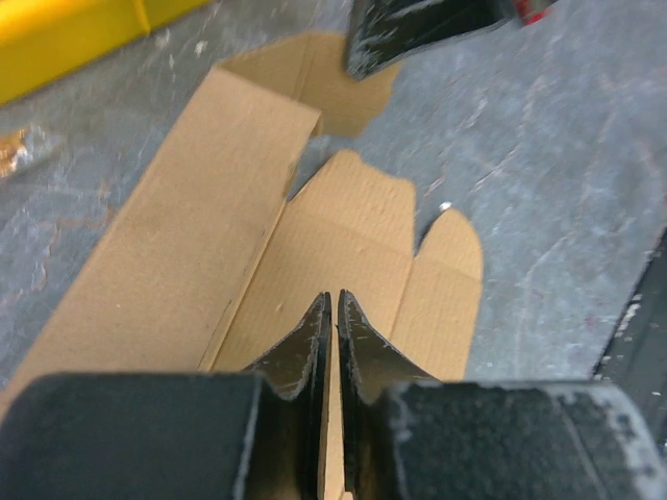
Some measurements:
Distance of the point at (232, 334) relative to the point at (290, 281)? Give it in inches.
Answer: Just about 1.8in.
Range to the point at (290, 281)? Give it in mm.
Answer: Somewhere near 245mm.
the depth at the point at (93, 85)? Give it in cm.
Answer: Depth: 25.4cm.
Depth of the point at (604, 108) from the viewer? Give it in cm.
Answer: Approximately 35.8cm.
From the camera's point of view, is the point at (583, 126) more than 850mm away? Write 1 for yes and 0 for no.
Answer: 0
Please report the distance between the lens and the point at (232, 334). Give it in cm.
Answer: Around 23.0cm.
